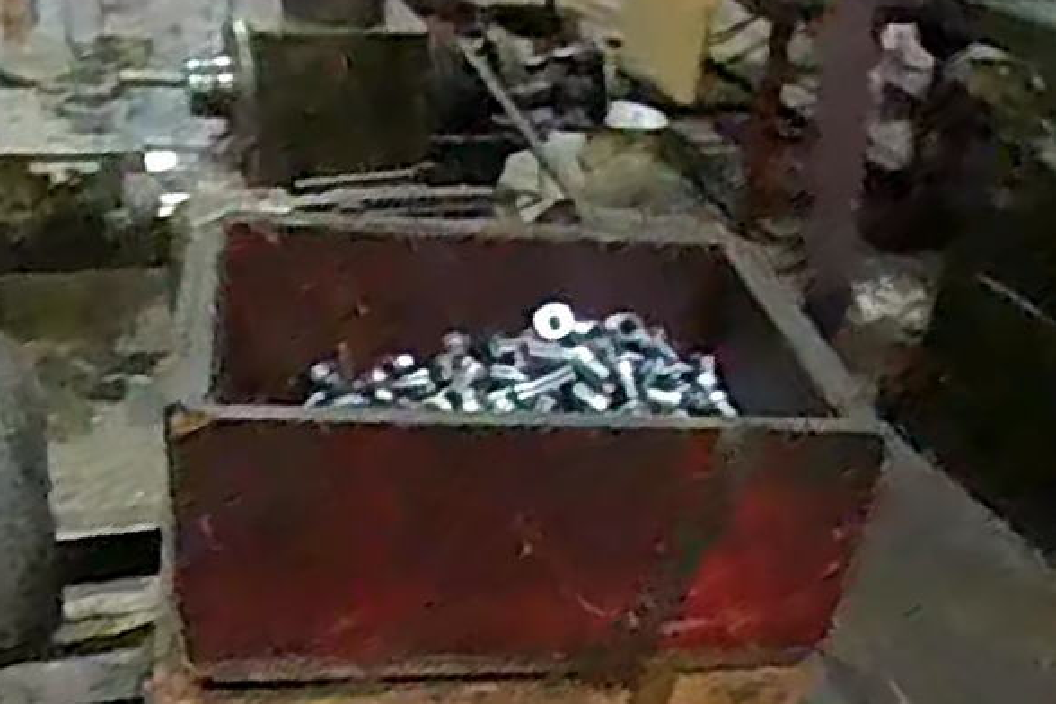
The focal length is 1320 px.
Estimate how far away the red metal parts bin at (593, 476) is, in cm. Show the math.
Opposite edges: (165, 445), (882, 445)
Actual span ≈ 40.8 cm
Apparent span = 882 - 165 = 717 px
Distance from the camera = focal length × actual span / apparent span = 1320 × 40.8 / 717 = 75.1 cm
